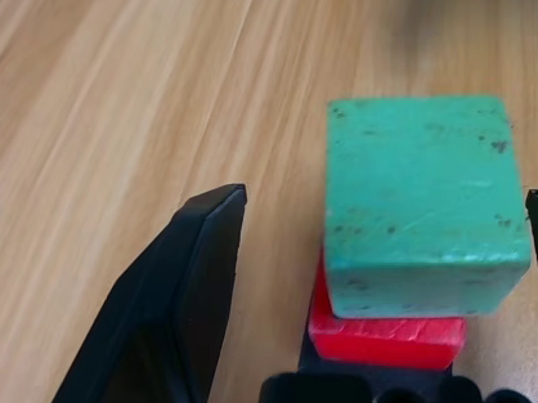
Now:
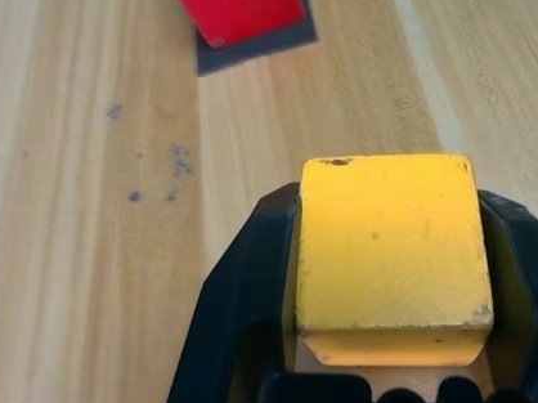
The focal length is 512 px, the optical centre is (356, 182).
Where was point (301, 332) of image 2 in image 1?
on the gripper
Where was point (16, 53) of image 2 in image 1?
[94, 219]
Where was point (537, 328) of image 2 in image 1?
on the gripper
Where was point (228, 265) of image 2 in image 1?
on the gripper
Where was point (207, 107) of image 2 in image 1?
out of view
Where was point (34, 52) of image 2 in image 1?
[115, 230]
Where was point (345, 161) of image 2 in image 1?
moved
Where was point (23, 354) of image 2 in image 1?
out of view
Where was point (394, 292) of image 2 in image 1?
moved
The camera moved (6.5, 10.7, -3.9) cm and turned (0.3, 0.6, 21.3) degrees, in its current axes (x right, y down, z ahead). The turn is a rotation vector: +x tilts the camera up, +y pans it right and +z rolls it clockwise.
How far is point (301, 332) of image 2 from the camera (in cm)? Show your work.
Same point in image 1: it moves with the camera, so can't triangulate
Depth by eye ≈ 9.0 cm
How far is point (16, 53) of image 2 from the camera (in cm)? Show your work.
Same point in image 1: (94, 219)
Lens distortion: too large to triangulate
Depth by eye ≈ 22.5 cm
